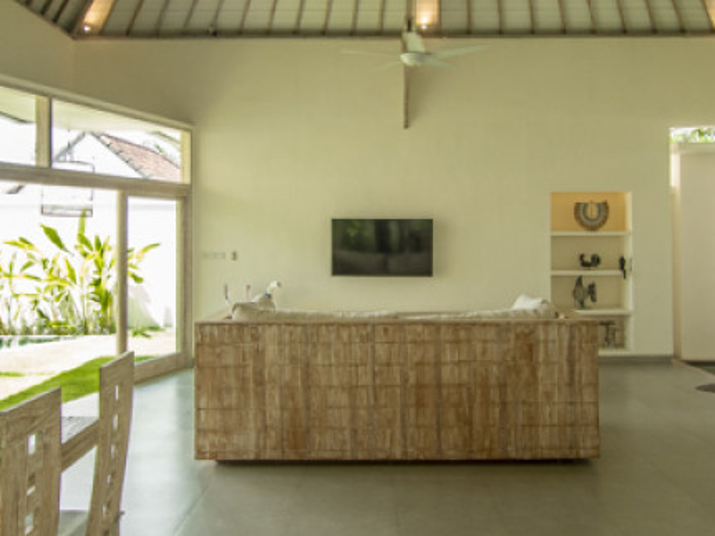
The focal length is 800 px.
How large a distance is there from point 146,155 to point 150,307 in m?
1.69

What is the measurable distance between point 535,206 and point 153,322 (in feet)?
14.9

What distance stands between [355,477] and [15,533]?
129 inches

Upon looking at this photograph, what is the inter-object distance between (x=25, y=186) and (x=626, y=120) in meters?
6.53

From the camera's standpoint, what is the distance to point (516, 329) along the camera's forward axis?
17.1 ft

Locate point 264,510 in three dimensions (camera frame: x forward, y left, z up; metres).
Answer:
(4.67, 0.52, -1.37)

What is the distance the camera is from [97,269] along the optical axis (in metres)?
8.32

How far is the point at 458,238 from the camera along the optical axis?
30.7 feet

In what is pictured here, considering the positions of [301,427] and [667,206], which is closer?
[301,427]

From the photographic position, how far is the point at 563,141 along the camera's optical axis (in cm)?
926

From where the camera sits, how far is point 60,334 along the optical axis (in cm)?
796

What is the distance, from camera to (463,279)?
30.8 ft

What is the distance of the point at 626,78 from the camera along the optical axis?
9.20 meters

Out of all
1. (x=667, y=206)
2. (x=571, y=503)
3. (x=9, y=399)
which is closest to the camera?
(x=571, y=503)

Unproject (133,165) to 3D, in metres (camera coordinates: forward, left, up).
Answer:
(8.71, 2.42, 1.13)

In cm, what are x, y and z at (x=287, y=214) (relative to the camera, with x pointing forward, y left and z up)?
(941, 81, 64)

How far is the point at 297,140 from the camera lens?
9373 millimetres

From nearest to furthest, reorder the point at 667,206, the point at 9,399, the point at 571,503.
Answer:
the point at 571,503
the point at 9,399
the point at 667,206

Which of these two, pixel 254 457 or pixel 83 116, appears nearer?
pixel 254 457

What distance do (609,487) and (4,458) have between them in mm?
3885

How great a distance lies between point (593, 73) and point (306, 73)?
3.40 metres

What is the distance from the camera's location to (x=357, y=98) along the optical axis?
9.31m

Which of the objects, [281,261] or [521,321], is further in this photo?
[281,261]
